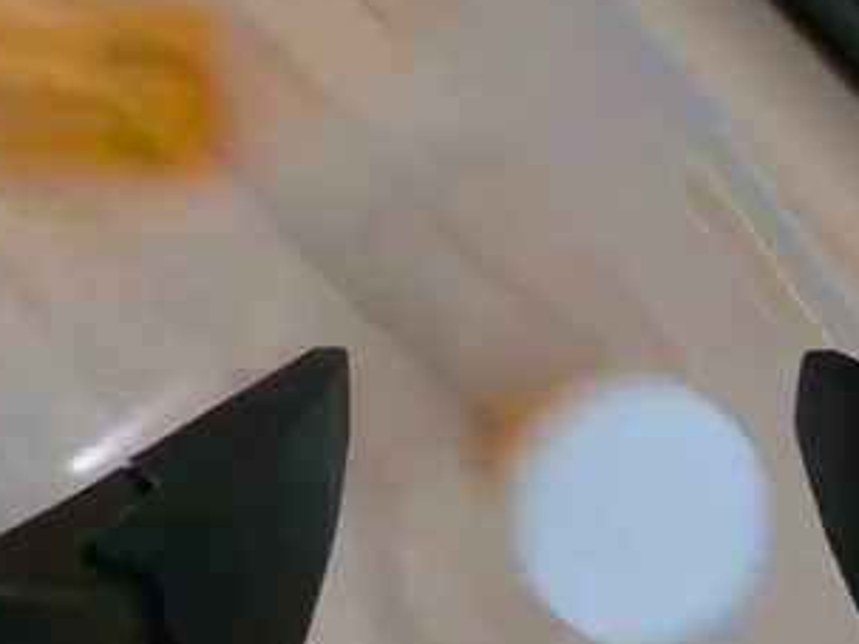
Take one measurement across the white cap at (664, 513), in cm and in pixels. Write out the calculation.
Real size ≈ 4.4 cm
Endpoints: (514, 513), (769, 513)
Size in pixels = 769 − 514 = 255 px
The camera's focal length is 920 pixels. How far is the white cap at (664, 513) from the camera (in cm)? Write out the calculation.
Depth = focal length × real size / size in pixels = 920 × 4.4 / 255 = 15.9 cm
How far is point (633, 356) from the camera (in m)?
0.230
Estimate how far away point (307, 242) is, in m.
0.222
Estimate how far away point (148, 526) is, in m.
0.064
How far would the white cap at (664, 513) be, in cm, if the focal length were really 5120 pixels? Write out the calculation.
Depth = focal length × real size / size in pixels = 5120 × 4.4 / 255 = 88.3 cm
